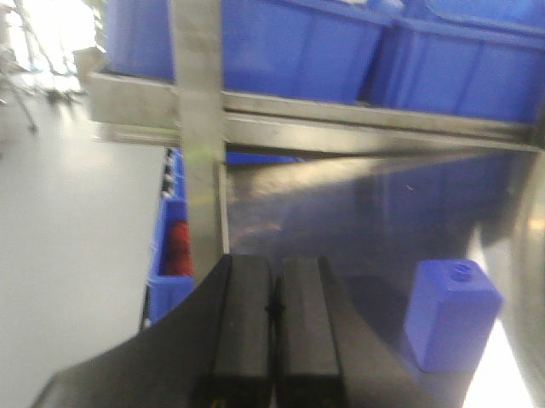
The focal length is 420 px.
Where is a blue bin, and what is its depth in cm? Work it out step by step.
Location: (434, 67)
Edge pixels: (451, 113), (461, 26)
Span in the image = sqrt((461 - 451)**2 + (113 - 26)**2) = 88 px
True span ~ 14.6 cm
Distance from the camera = focal length * true span / span in the image = 420 * 14.6 / 88 = 69.7 cm
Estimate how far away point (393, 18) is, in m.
0.709
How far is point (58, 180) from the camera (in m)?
2.080
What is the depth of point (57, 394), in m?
0.058
